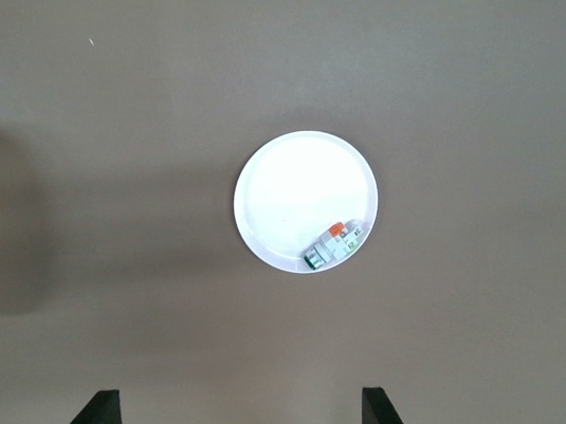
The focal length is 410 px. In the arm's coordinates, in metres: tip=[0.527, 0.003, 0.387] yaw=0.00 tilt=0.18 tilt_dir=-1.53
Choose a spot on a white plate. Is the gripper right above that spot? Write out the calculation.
White plate: at (307, 181)
Where the gripper would land: (255, 207)
Error right in the picture ~ 0.067 m
Error up in the picture ~ 0.033 m
Picture right, in the arm's axes = (cos(yaw), sin(yaw)) = (cos(0.00), sin(0.00)) = (1.000, 0.000)
Picture up, in the arm's axes = (-sin(yaw), cos(yaw)) = (0.000, 1.000)
Move = error right * picture right + error up * picture up = 0.067 * (1.000, 0.000) + 0.033 * (0.000, 1.000) = (0.067, 0.033) m
Target = tip + move = (0.527, 0.003) + (0.067, 0.033) = (0.594, 0.036) m
Length of the move = sqrt(0.067**2 + 0.033**2) = 0.075 m
Lined up (within 0.02 m)? 0.075 >= 0.02, so no
